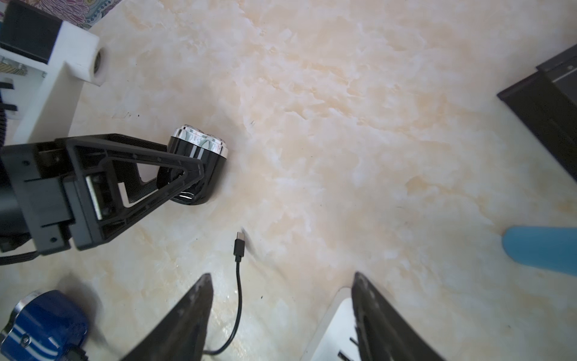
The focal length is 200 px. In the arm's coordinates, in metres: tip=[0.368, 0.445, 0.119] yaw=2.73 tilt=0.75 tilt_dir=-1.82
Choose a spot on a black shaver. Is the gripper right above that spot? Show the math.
Black shaver: at (214, 168)
Going straight down, the gripper lands at: (298, 261)
Error right in the picture ≈ -0.078 m
Error up in the picture ≈ 0.079 m
Picture right, in the arm's axes = (cos(yaw), sin(yaw)) = (cos(2.73), sin(2.73)) = (-0.916, 0.400)
Picture up, in the arm's axes = (-sin(yaw), cos(yaw)) = (-0.400, -0.916)
Move = error right × picture right + error up × picture up = -0.078 × (-0.916, 0.400) + 0.079 × (-0.400, -0.916) = (0.040, -0.104) m
New position = tip + move = (0.368, 0.445) + (0.040, -0.104) = (0.408, 0.341) m
Length of the move = √(0.040² + (-0.104)²) = 0.111 m
Lined up (within 0.02 m)? 0.111 ≥ 0.02, so no
